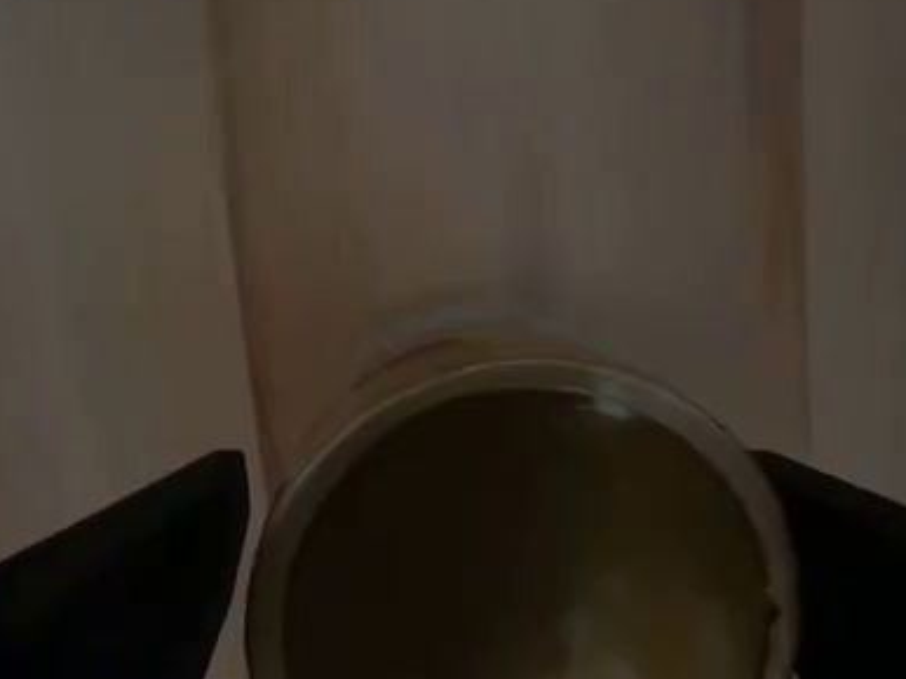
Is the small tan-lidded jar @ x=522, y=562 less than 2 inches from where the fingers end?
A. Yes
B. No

A

